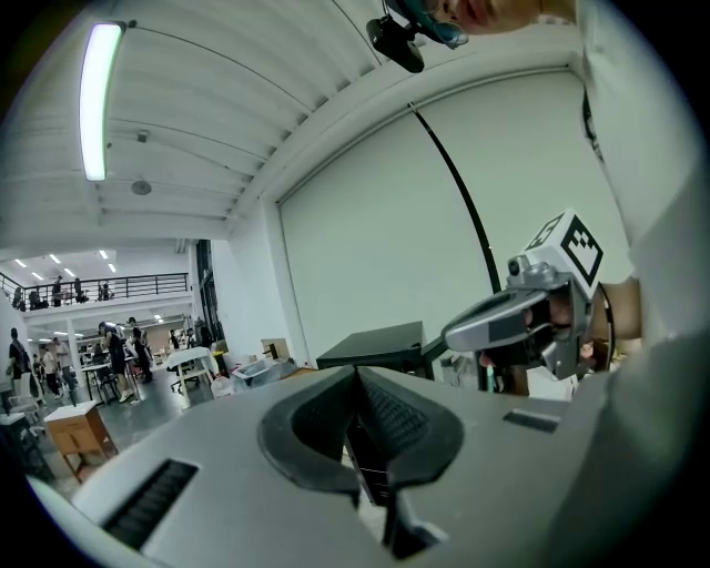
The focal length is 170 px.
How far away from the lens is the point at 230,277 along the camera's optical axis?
8.097 ft

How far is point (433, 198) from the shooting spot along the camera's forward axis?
1064mm

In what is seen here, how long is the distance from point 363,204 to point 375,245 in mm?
382

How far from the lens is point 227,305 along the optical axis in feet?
8.617

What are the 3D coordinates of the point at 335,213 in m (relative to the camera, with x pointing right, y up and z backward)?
(-0.190, 0.662, -1.490)

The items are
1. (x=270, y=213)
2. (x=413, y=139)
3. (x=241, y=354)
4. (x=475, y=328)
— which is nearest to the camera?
(x=475, y=328)

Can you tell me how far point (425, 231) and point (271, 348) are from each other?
1.891m

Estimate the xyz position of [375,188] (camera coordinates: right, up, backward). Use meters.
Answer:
(0.163, 0.803, -1.280)

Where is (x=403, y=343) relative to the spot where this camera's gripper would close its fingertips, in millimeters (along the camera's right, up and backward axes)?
(151, -146, -423)

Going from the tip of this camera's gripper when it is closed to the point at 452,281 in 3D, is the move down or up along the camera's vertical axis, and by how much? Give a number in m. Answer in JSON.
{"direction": "up", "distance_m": 0.073}

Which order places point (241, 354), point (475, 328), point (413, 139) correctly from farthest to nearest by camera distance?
point (241, 354)
point (413, 139)
point (475, 328)

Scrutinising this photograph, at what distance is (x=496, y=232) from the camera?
85.4cm

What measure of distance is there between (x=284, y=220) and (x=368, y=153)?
1.221m

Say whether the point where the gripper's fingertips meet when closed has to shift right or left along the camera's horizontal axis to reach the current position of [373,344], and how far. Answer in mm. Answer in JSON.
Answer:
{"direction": "right", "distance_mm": 58}

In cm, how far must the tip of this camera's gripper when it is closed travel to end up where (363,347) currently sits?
53.3

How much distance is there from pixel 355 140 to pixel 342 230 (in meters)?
0.914

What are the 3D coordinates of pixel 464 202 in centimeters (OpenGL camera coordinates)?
(74.1, 56.0, -96.3)

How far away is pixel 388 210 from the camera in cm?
123.9

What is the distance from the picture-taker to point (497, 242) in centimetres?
85.7

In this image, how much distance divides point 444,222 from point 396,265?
0.463 meters

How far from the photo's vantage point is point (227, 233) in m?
2.359

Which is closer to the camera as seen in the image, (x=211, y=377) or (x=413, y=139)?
(x=413, y=139)

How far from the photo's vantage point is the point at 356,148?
133.6 centimetres

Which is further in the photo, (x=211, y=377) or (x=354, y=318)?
(x=211, y=377)

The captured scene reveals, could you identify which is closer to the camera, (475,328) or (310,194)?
(475,328)

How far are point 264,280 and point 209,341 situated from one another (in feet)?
15.462

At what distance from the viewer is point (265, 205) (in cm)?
180.7
